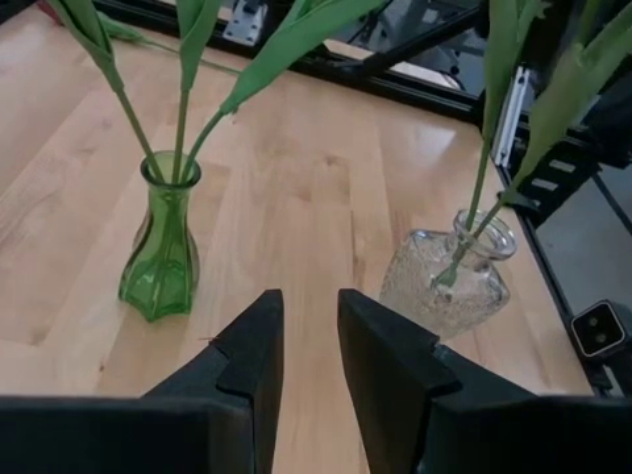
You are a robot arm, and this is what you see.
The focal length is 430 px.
So is the green vase at column 163, row 237 left of the fingers, or right of them?
Answer:
Left
After going 300 millimetres forward, am I still short of the green vase at column 163, row 237? Return a boolean.
Answer:
False
